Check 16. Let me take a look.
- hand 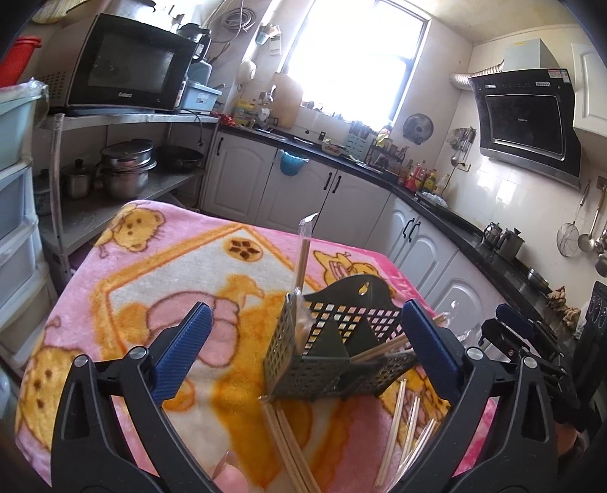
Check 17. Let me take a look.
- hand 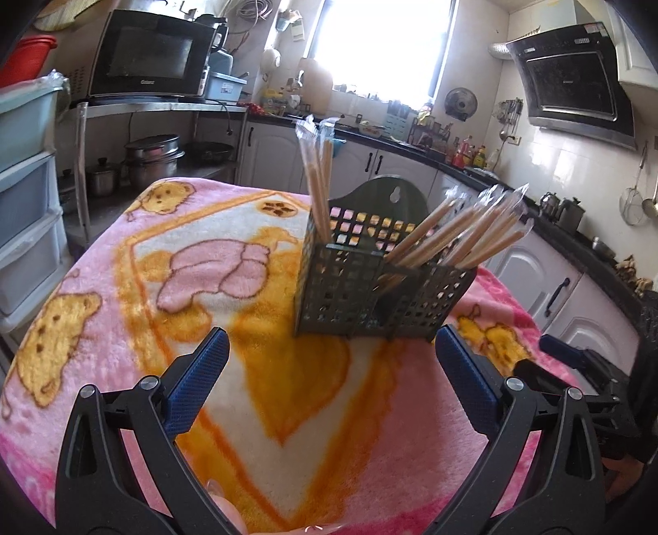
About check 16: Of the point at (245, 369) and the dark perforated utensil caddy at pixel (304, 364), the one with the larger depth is the point at (245, 369).
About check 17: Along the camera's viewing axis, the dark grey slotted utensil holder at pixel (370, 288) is 23.1 centimetres out.
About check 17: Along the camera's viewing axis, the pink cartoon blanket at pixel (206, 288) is 27.2 centimetres out.
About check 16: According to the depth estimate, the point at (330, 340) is 24.7 centimetres from the camera.
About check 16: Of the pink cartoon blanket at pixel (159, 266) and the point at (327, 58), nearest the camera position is the pink cartoon blanket at pixel (159, 266).
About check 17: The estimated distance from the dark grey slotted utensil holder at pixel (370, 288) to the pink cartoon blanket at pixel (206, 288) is 18.6 centimetres.
